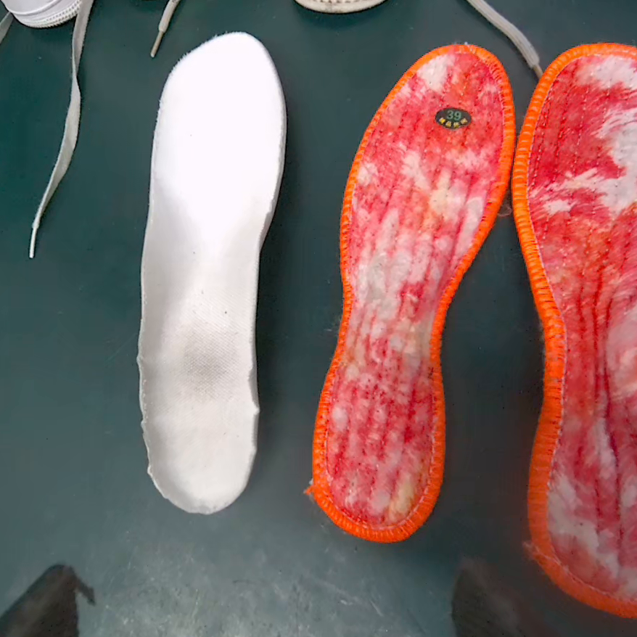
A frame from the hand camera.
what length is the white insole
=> 25.9 centimetres.
